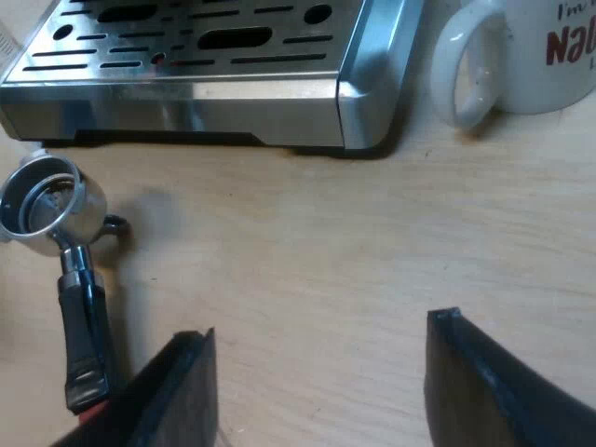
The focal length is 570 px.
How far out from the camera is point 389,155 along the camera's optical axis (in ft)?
1.19

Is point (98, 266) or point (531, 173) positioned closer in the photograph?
point (531, 173)

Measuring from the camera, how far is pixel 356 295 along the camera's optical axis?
319 mm

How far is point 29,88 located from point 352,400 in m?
0.33

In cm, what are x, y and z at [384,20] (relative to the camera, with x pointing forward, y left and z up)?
(35.2, -4.8, 13.1)

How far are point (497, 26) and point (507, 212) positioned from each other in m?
0.10

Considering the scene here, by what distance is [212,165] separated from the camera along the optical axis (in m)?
0.41

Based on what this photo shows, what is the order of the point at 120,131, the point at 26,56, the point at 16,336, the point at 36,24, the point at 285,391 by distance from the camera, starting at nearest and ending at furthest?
the point at 285,391, the point at 16,336, the point at 120,131, the point at 26,56, the point at 36,24

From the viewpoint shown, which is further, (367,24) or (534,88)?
(367,24)

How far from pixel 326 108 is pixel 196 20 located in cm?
13.9

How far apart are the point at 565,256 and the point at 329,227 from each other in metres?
0.13

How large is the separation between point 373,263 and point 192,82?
0.17m

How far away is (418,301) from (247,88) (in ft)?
0.55

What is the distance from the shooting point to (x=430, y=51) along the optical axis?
402 millimetres

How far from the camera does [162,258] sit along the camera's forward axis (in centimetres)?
37.7

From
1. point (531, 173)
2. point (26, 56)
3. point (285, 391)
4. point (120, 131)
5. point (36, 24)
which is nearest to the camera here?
point (285, 391)

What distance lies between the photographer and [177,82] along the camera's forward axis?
0.38 metres

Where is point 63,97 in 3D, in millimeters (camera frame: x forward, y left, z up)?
(418, 177, 99)

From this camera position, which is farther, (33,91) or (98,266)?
(33,91)

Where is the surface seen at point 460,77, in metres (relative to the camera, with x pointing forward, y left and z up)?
(0.368, -0.099, 0.100)

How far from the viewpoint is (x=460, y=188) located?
33.5 centimetres

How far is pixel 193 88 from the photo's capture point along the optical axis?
373 mm

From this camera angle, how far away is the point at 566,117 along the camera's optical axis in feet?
1.11
